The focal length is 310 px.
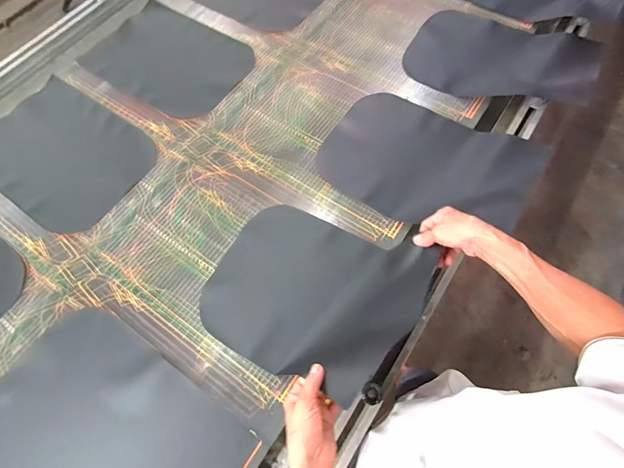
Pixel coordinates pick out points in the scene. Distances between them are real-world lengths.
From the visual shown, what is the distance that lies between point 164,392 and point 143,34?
1024 mm

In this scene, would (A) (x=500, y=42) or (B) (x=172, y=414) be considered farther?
(A) (x=500, y=42)

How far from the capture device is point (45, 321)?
63.7 cm

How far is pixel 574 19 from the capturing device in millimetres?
830

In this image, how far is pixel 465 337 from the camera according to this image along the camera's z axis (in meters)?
1.206

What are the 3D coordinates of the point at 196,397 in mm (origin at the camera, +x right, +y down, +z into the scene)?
(-219, 314, 586)

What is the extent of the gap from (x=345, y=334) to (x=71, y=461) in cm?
52.5

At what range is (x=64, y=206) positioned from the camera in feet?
2.359

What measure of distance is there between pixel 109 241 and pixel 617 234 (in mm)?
1840

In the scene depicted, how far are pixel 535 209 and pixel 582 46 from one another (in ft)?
2.398

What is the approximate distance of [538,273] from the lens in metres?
0.394

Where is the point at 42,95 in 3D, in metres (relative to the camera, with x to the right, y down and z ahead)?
(-0.715, -0.365, 0.866)

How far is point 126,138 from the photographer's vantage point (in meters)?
0.837

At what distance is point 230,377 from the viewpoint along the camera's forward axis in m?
0.577

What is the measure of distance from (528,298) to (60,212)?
923 mm

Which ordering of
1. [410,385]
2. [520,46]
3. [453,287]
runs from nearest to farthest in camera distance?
[410,385] → [520,46] → [453,287]

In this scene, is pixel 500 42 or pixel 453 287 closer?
pixel 500 42

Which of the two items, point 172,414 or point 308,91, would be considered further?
point 308,91

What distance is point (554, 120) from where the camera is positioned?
132.5 centimetres

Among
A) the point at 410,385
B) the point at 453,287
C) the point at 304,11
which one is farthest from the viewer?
the point at 453,287

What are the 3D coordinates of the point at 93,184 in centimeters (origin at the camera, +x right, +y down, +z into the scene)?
(-51.4, -11.5, 75.5)

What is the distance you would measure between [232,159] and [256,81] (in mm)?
256

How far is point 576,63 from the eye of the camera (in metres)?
0.737
